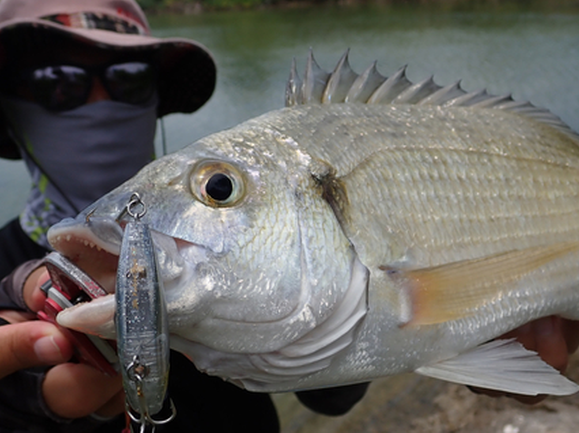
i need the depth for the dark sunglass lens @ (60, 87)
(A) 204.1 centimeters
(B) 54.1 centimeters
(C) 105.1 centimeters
(B)
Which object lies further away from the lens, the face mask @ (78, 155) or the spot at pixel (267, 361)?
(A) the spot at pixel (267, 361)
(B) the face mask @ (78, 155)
(B)
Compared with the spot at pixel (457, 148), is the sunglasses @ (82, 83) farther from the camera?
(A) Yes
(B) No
(A)
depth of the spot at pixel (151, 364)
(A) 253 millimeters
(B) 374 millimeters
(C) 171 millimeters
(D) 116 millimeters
(A)
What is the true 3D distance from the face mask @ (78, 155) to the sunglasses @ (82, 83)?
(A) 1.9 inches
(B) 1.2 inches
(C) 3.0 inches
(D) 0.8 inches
(C)
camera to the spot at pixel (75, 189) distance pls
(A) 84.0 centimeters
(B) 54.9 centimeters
(B)
